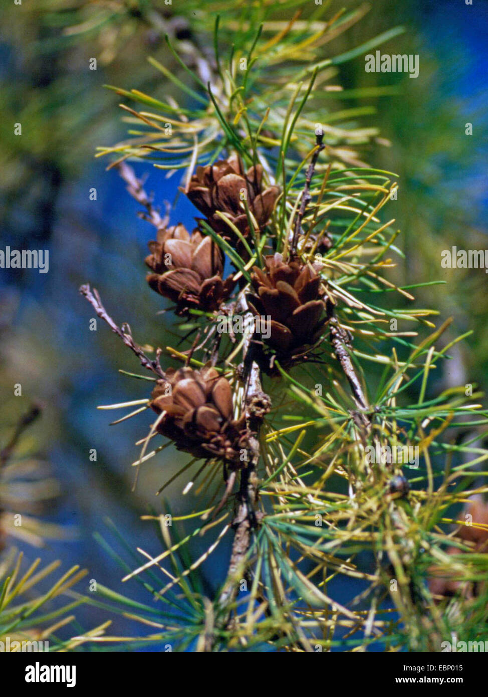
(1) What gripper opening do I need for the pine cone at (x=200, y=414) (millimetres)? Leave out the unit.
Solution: 19
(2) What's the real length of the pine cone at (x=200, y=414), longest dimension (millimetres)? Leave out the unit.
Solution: 28
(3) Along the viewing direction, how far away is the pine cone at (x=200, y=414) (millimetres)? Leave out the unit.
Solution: 170
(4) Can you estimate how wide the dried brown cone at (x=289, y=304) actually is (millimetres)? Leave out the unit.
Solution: 18
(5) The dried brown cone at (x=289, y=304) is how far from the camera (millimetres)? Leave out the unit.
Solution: 178
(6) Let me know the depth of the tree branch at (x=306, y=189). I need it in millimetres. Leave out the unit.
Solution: 181
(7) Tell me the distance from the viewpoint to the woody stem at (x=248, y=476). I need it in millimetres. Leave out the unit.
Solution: 174
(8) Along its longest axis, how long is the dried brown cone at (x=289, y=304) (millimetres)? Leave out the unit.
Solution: 25
